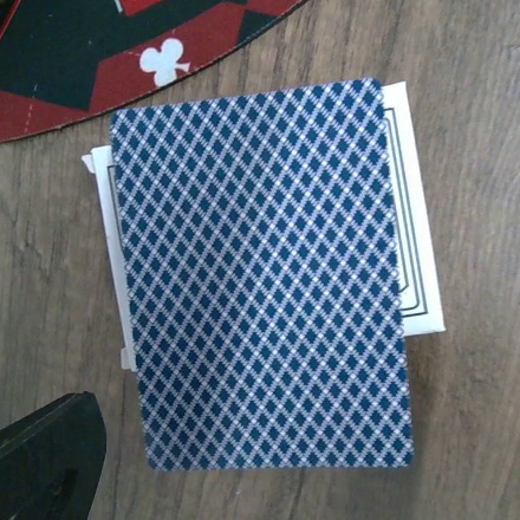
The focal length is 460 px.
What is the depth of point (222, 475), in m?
0.15
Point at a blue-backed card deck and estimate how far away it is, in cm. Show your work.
Pixel: (265, 294)
Edge pixels: (243, 96), (295, 465)
Size in the image = sqrt((295 - 243)^2 + (465 - 96)^2) = 373 px
Actual size ≈ 8.4 cm
Distance from the camera = focal length * actual size / size in the image = 460 * 8.4 / 373 = 10.4 cm
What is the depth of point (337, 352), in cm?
10.2
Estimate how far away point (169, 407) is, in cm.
10.7
